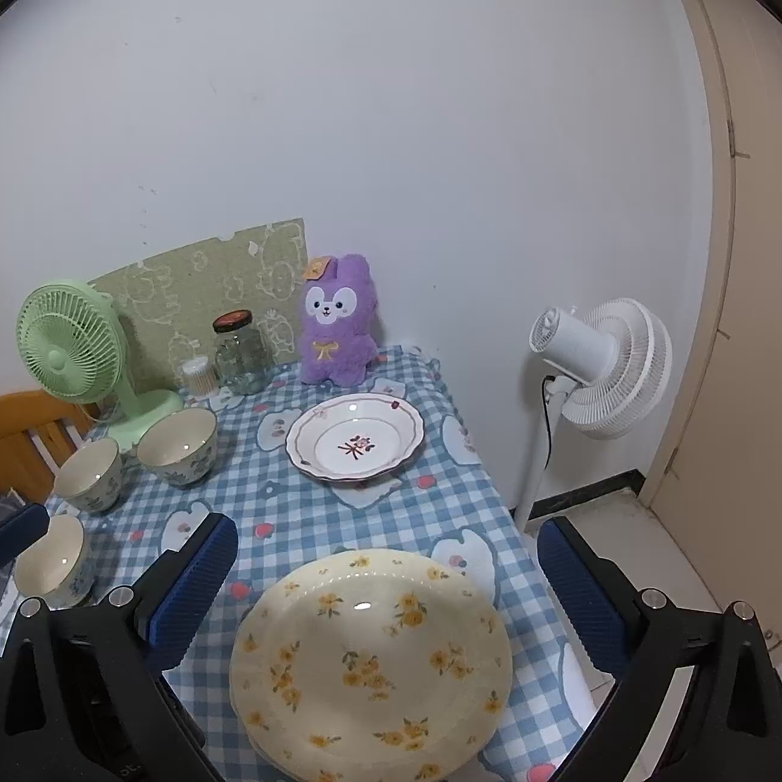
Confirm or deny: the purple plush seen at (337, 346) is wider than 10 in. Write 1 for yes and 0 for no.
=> 0
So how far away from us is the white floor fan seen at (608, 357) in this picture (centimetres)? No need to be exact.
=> It's roughly 59 cm from the lens.
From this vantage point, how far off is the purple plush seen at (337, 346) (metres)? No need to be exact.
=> Close to 0.59 m.
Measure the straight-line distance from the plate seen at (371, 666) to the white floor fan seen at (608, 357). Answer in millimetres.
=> Around 622 mm.
